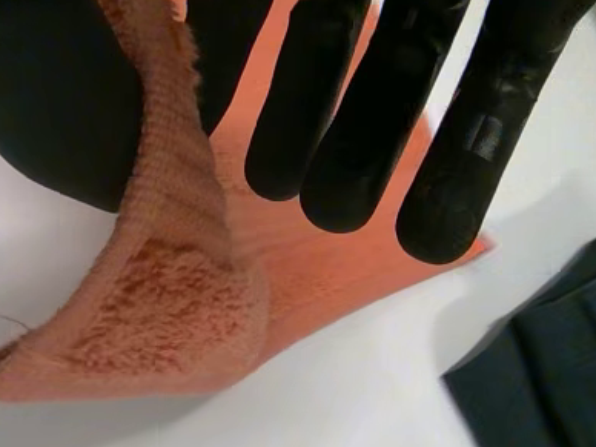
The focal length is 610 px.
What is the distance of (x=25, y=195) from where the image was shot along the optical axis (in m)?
0.265

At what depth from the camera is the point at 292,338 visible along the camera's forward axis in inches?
12.17

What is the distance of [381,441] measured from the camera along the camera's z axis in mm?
320

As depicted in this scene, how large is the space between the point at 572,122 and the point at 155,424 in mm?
490

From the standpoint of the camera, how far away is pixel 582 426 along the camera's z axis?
0.358 metres

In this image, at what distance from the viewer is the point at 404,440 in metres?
0.328

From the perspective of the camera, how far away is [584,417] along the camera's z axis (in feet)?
1.174

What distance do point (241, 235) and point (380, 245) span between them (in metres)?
0.098

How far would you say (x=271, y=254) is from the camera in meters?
0.321

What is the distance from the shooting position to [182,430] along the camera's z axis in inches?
10.44

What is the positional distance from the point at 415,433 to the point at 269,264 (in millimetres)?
124

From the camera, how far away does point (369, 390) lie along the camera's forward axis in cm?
32.7

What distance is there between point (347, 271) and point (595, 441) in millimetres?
174

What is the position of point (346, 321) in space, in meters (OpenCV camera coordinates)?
(0.026, 0.054, 0.335)

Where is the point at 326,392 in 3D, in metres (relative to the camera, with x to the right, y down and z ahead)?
(0.014, 0.087, 0.311)

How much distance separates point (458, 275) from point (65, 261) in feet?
0.824

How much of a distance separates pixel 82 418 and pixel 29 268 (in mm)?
69

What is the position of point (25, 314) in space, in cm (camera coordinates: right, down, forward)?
(-11.8, 3.9, 25.2)
